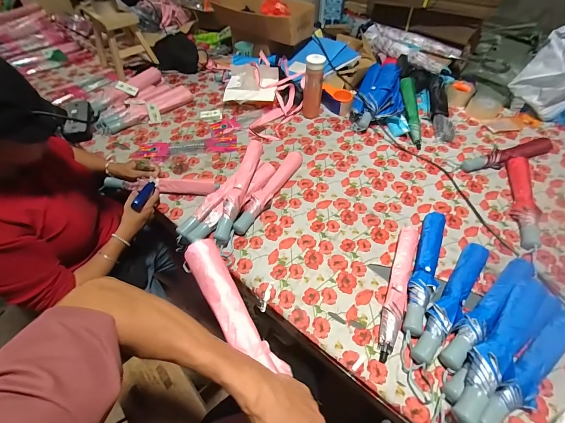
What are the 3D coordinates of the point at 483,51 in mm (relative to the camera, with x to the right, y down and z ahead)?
(1395, -1117, 1924)

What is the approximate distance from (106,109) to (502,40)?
254.4cm

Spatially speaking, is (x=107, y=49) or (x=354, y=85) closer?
(x=354, y=85)

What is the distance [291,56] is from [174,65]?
0.658m

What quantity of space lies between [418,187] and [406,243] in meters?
0.272

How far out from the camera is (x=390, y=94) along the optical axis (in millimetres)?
1059

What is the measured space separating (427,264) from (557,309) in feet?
0.841

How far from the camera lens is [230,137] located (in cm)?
106.6

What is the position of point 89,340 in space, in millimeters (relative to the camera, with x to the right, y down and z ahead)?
(-191, 127, 273)

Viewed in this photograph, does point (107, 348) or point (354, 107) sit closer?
point (107, 348)

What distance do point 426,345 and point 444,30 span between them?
1.682 meters

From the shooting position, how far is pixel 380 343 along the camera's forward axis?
1.892 feet

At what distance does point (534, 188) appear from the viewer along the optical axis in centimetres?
87.3

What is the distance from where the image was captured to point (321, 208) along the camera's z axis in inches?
32.53

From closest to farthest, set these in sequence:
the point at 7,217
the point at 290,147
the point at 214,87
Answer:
the point at 7,217
the point at 290,147
the point at 214,87

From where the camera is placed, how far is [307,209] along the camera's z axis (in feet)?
2.694

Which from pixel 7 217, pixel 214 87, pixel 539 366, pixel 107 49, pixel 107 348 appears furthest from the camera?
pixel 107 49

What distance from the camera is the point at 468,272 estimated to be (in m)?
0.649

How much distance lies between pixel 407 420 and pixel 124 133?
1275mm

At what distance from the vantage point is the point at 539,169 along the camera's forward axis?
92.4 centimetres

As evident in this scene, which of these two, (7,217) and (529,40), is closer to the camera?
(7,217)

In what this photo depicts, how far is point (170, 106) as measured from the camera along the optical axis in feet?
3.983

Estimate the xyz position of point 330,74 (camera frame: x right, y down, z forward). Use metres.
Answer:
(0.210, -0.593, 1.197)
